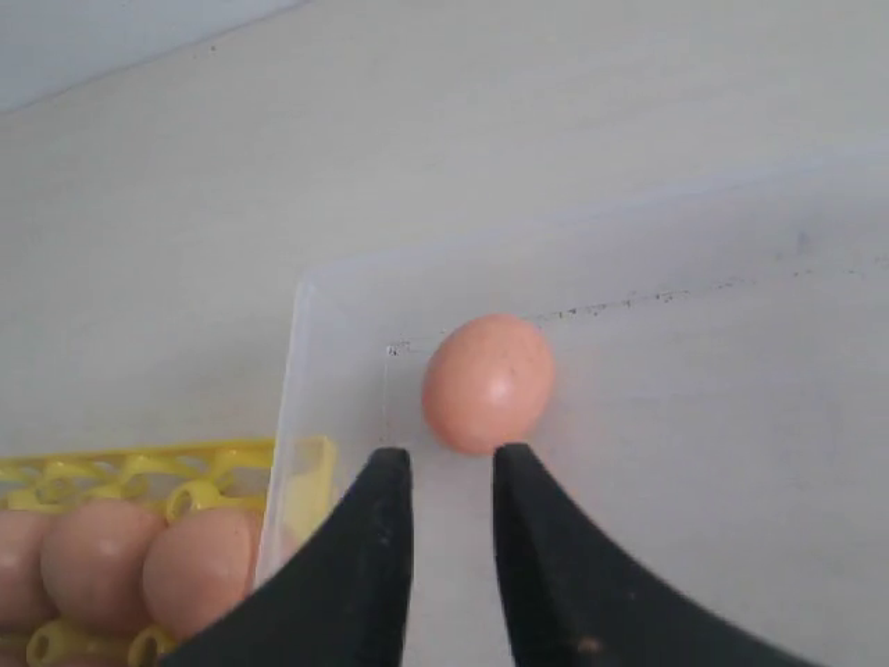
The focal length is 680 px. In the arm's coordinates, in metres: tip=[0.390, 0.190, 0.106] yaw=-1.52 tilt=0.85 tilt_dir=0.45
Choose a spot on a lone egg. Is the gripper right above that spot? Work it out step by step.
Lone egg: at (486, 382)
Where the gripper would land: (592, 552)
Error right in the image ~ -0.024 m
Error up in the image ~ 0.050 m
Image right, in the arm's axes = (cos(yaw), sin(yaw)) = (cos(-1.52), sin(-1.52)) = (0.051, -0.999)
Image up, in the arm's axes = (-sin(yaw), cos(yaw)) = (0.999, 0.051)
Move = error right * image right + error up * image up = -0.024 * (0.051, -0.999) + 0.050 * (0.999, 0.051) = (0.049, 0.027) m
Target = tip + move = (0.390, 0.190) + (0.049, 0.027) = (0.439, 0.217) m
Length of the move = sqrt(0.049**2 + 0.027**2) = 0.056 m
Lined up (within 0.02 m)? 0.056 >= 0.02, so no
